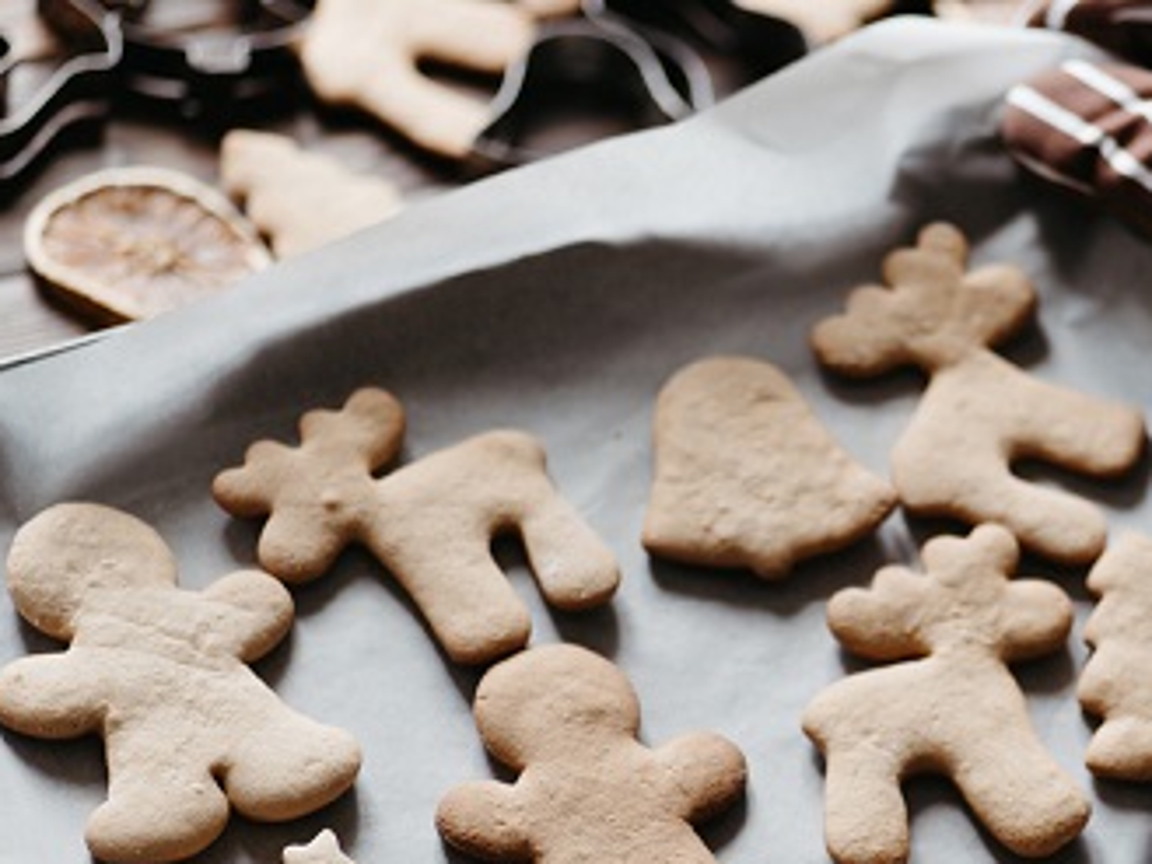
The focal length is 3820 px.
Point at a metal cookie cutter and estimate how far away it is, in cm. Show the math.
Location: (590, 78)
Edges: (470, 145), (698, 54)
Span in the image = √((698 - 470)² + (145 - 54)²) = 245 px
Physical span ≈ 6.6 cm
Distance = focal length · physical span / span in the image = 3820 · 6.6 / 245 = 102.9 cm
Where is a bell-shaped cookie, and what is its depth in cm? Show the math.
Location: (751, 473)
Edges: (656, 414), (863, 536)
Span in the image = √((863 - 656)² + (536 - 414)²) = 240 px
Physical span ≈ 5.9 cm
Distance = focal length · physical span / span in the image = 3820 · 5.9 / 240 = 93.9 cm
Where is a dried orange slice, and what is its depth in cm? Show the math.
Location: (138, 243)
Edges: (26, 246), (260, 239)
Span in the image = √((260 - 26)² + (246 - 239)²) = 234 px
Physical span ≈ 6.0 cm
Distance = focal length · physical span / span in the image = 3820 · 6.0 / 234 = 97.9 cm
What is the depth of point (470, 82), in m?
1.034
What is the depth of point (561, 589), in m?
0.907
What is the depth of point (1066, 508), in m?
0.938
